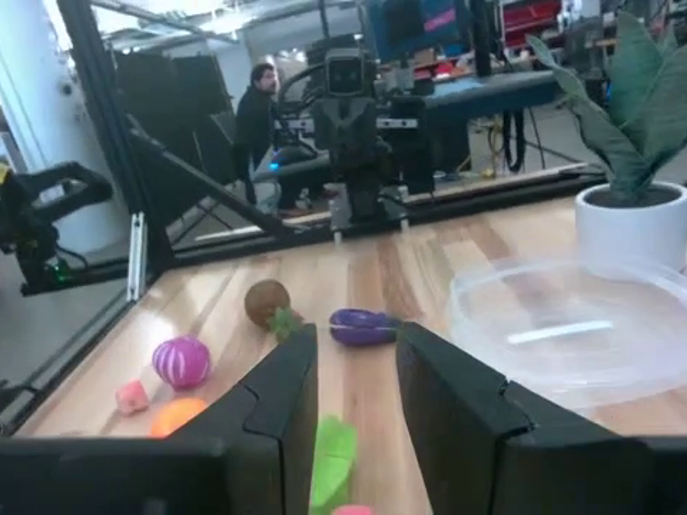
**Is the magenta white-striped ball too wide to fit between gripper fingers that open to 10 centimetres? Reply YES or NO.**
NO

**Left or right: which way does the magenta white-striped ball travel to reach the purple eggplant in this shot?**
Right

